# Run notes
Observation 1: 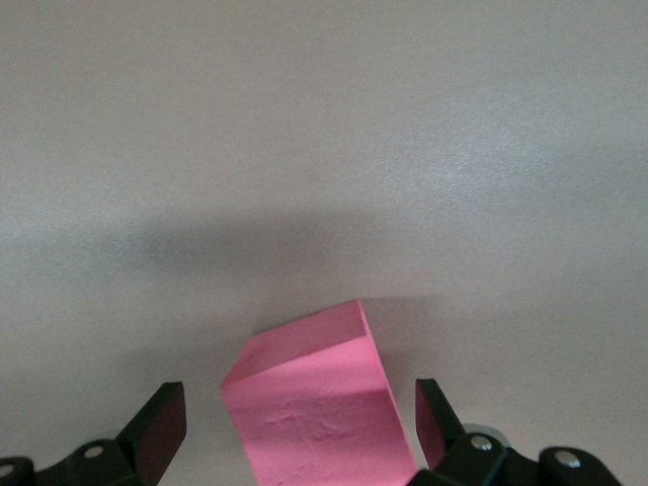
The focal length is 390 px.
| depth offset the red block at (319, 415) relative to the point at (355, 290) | -5.4 centimeters |
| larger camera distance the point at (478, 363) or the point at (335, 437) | the point at (478, 363) |
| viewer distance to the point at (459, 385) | 20.0 centimeters |
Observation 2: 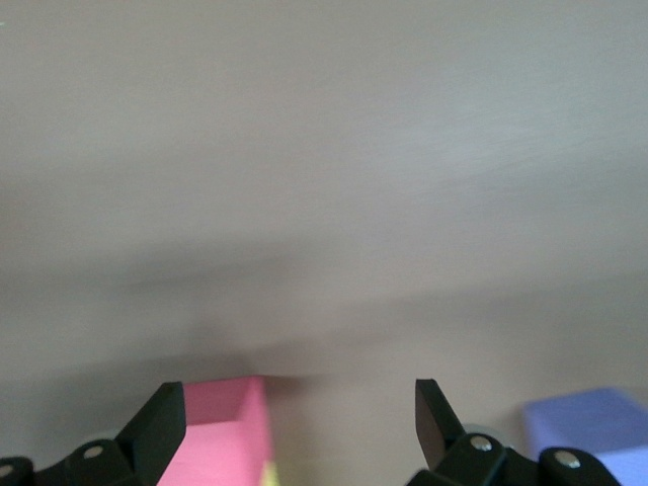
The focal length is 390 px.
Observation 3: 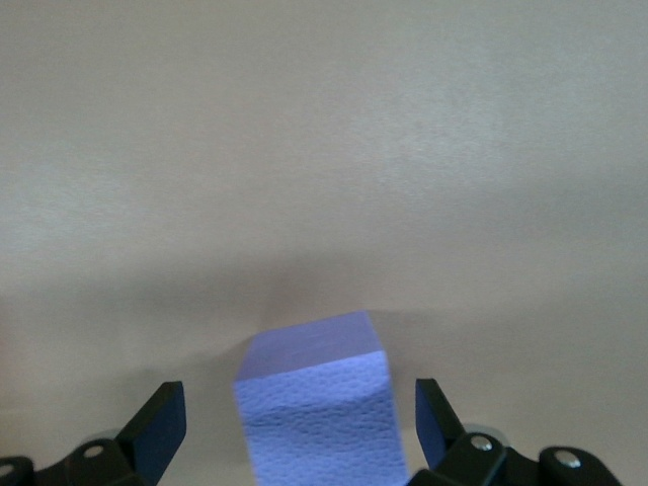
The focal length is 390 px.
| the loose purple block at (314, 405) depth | 14.9 centimeters |
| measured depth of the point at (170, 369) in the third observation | 20.8 centimeters |
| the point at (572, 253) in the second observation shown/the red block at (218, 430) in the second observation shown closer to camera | the red block at (218, 430) in the second observation shown |
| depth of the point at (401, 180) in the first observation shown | 19.1 centimeters |
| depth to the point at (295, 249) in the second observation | 26.1 centimeters |
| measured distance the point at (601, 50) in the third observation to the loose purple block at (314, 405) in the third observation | 22.3 centimeters |
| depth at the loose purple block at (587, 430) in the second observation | 23.2 centimeters |
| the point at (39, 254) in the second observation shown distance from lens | 26.3 centimeters |
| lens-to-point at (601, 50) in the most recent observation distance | 19.9 centimeters |
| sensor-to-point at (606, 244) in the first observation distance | 19.2 centimeters |
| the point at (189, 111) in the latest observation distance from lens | 19.5 centimeters |
